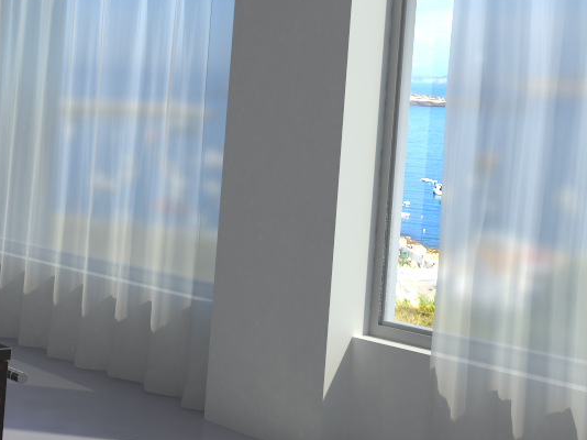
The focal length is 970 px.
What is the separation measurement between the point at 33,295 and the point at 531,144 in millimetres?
3483

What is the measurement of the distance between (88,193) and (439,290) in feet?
8.28

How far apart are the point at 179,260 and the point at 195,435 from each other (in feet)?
3.10

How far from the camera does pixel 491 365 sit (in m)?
3.56

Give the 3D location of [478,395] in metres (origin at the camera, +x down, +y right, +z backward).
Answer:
(0.63, 0.67, -3.56)

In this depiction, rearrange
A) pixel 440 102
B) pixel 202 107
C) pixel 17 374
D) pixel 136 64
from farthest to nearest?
1. pixel 136 64
2. pixel 202 107
3. pixel 440 102
4. pixel 17 374

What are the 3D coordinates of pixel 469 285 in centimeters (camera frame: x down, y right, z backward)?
(24, 64, -356)

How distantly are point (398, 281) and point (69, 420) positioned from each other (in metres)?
1.59

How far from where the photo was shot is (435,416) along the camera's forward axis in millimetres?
3721

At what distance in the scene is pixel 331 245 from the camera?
13.1 feet

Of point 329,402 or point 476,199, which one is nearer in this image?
point 476,199

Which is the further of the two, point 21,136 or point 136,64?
point 21,136

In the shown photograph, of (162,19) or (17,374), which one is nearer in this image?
(17,374)

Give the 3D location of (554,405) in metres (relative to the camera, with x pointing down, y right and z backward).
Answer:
(0.63, 0.89, -3.36)

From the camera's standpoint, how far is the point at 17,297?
607 cm

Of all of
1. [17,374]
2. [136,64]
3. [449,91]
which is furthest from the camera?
[136,64]

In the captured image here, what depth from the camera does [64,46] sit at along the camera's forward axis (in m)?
5.76

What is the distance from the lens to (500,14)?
3494 mm

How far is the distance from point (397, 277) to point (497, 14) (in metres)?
1.20

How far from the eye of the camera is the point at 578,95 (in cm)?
330

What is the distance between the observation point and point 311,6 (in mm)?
4110

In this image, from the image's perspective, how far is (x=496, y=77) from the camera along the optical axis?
351 cm

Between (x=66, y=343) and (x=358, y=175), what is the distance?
2376 millimetres
